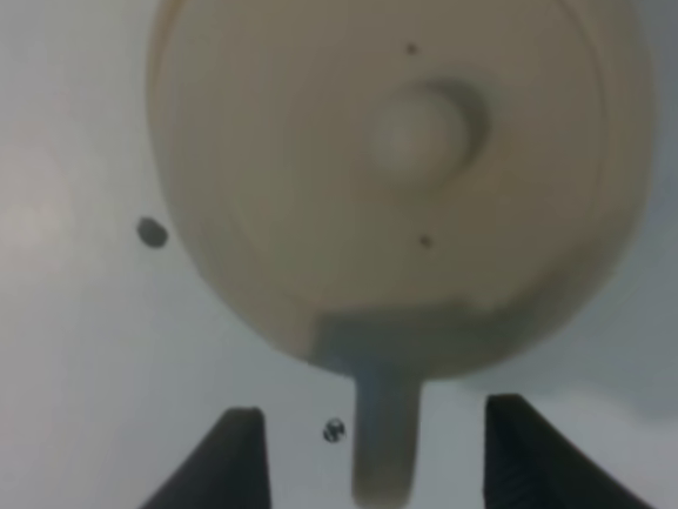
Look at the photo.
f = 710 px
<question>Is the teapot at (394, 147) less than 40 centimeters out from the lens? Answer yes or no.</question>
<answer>yes</answer>
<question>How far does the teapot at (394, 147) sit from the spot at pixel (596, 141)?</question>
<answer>approx. 4.9 centimeters</answer>
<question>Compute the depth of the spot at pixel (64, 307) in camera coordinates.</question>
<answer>approx. 19.2 centimeters</answer>
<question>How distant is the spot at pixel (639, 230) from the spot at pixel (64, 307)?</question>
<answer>approx. 15.2 centimeters</answer>
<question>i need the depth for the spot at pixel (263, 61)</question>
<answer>approx. 17.0 centimeters</answer>
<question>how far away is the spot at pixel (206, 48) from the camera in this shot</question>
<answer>approx. 17.1 centimeters</answer>
